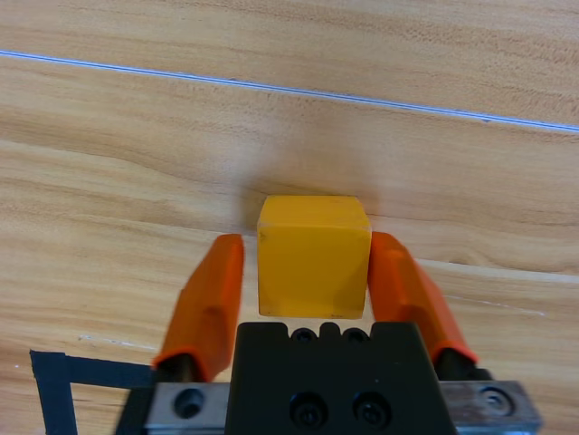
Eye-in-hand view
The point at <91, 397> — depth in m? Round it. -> It's about 0.21 m away.
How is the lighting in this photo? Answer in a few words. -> Bright, with soft shadows
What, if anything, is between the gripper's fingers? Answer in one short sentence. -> A yellow-orange block is between the gripper's fingers.
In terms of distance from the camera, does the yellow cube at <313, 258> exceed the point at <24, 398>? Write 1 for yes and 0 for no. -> 0
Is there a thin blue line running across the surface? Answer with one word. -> Yes
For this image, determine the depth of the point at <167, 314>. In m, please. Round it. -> It's about 0.19 m away.
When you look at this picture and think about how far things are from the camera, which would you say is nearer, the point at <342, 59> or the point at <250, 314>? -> It looks like the point at <342, 59> is nearer.
